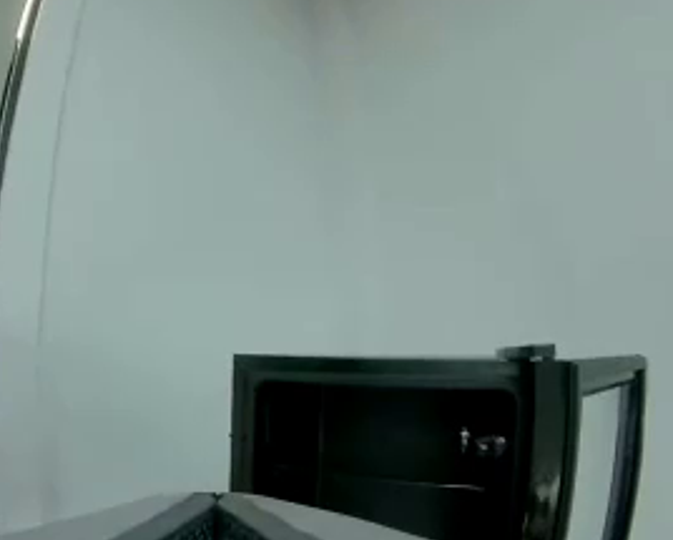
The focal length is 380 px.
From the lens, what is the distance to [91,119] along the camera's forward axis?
27.87 inches

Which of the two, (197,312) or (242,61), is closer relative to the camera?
(197,312)

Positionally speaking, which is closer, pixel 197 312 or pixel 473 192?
pixel 197 312

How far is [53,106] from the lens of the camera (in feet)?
2.103

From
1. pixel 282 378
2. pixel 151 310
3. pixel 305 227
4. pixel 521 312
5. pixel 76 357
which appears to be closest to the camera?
pixel 282 378

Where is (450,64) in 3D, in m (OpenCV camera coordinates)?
(0.367, -0.618, 1.134)

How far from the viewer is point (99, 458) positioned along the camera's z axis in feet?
1.971

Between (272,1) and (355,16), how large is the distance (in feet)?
1.014

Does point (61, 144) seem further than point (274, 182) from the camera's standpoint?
No

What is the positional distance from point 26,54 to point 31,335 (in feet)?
2.108

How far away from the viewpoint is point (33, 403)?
525 mm

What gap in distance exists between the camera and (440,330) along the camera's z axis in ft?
3.497

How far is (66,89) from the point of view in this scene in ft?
2.192

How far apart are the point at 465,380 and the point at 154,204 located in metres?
0.731

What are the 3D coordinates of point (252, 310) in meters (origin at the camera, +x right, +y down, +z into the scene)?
(-0.218, 0.105, 0.978)

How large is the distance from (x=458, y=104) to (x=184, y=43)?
0.793 meters

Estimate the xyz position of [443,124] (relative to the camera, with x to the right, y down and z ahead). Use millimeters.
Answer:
(324, -425, 1136)

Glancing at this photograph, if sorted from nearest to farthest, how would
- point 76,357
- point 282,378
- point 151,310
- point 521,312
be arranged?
point 282,378 < point 76,357 < point 151,310 < point 521,312

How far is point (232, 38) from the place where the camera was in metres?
1.090

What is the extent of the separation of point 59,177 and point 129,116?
0.242 metres

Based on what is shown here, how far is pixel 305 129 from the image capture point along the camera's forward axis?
1274 millimetres

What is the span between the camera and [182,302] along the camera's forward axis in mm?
818

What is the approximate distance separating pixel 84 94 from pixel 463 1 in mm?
1137
